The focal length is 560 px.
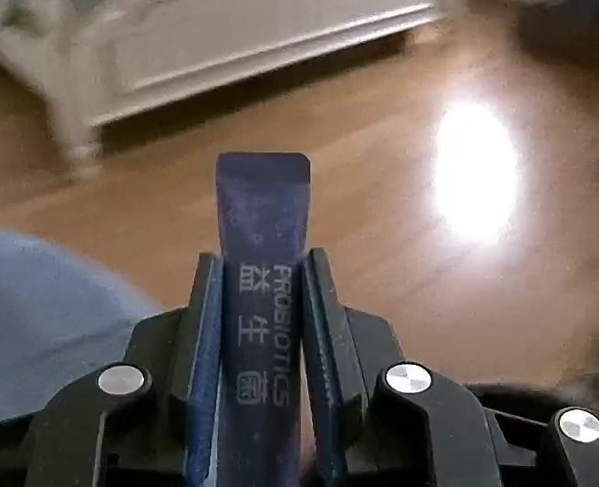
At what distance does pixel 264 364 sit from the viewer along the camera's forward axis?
0.12 m

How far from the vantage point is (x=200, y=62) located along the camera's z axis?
1.76m

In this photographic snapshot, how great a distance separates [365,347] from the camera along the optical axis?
0.332 ft

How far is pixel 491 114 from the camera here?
1.97 metres

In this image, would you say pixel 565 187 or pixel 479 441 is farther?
pixel 565 187

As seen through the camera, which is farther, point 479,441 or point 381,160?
point 381,160

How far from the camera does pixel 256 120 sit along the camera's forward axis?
197.4cm

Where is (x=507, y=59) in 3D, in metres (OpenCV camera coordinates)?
(1.012, -0.839, 2.475)

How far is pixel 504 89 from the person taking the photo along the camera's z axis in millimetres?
2164

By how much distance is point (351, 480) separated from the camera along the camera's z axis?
0.266 ft

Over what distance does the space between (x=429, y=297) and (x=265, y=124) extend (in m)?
0.99

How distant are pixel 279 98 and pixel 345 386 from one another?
2.12 meters

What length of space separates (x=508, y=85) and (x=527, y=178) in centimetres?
78.4

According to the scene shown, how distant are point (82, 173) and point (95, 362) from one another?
145.2 cm

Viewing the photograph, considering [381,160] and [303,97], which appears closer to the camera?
[381,160]

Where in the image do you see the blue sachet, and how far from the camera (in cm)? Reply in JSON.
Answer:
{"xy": [261, 353], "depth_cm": 12.3}

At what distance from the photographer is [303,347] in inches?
4.55

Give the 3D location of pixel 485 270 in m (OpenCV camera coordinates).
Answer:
(0.434, 0.074, 1.278)
